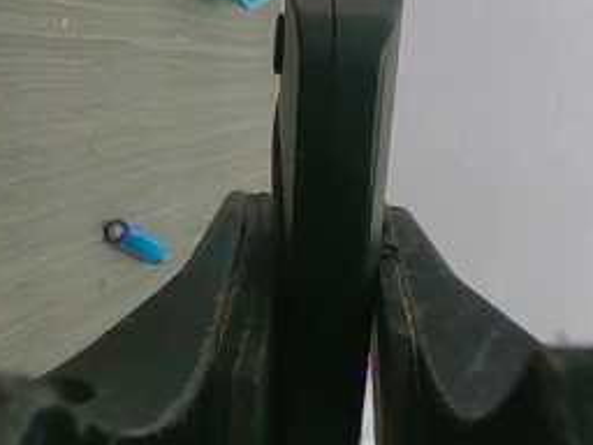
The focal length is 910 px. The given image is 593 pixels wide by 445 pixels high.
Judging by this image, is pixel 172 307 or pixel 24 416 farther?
pixel 172 307

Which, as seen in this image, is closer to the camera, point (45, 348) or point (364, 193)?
point (364, 193)

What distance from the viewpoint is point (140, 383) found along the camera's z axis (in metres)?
0.078

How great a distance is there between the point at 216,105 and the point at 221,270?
0.445 meters

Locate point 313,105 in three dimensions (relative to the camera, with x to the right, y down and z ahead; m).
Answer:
(0.002, -0.013, 0.097)

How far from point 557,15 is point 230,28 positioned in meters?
0.286

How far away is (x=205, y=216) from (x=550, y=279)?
352 mm

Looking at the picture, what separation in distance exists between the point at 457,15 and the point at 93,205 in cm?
43.7

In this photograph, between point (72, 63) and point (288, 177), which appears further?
point (72, 63)

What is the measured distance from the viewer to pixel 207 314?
97mm

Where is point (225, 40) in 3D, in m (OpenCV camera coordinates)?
(-0.045, -0.117, 0.576)

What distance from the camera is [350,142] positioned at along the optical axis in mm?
98

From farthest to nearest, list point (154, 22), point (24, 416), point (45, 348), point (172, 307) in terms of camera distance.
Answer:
1. point (154, 22)
2. point (45, 348)
3. point (172, 307)
4. point (24, 416)

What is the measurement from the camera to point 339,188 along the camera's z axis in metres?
0.101

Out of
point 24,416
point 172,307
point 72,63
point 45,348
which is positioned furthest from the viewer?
point 72,63

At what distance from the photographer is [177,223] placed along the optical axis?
0.470m

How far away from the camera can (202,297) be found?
102 mm

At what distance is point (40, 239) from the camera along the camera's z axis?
1.123 ft

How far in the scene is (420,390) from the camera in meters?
0.075

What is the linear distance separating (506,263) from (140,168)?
1.327 feet

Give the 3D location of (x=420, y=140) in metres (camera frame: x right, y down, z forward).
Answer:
(0.103, -0.069, 0.747)

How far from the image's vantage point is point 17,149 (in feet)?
1.086

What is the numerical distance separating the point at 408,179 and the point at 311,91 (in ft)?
2.177
